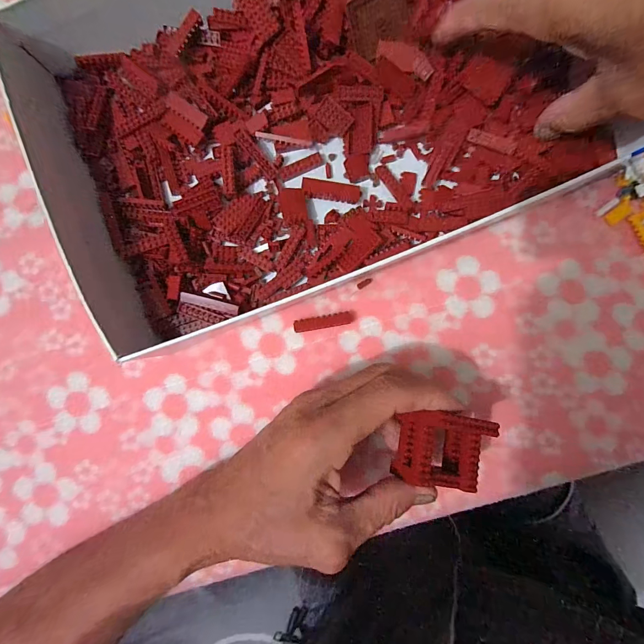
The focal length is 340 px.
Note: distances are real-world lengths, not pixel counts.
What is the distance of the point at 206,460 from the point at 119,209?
0.185m

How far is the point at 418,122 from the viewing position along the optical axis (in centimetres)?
23.9

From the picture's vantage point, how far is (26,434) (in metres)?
0.242

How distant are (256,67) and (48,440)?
30.2cm

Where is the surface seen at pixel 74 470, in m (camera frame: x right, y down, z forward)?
(-0.176, 0.105, 0.240)

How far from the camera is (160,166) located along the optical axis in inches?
9.55

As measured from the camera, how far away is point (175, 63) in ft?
0.789

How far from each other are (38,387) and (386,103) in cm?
32.2

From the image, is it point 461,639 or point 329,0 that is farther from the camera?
point 461,639

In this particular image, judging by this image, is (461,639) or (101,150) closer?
(101,150)

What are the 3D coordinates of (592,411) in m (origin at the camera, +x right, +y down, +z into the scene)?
(0.186, 0.062, 0.233)

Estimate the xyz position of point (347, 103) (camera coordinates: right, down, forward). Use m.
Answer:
(0.017, -0.152, 0.235)

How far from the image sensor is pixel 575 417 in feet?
0.760

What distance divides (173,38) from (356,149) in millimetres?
149

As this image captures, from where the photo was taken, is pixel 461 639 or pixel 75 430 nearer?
pixel 75 430

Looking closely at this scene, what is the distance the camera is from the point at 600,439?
9.06 inches

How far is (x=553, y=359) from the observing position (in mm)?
235

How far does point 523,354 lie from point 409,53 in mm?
222

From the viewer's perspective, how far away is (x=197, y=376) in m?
0.245

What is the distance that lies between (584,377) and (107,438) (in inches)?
13.30

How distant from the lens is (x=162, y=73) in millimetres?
242
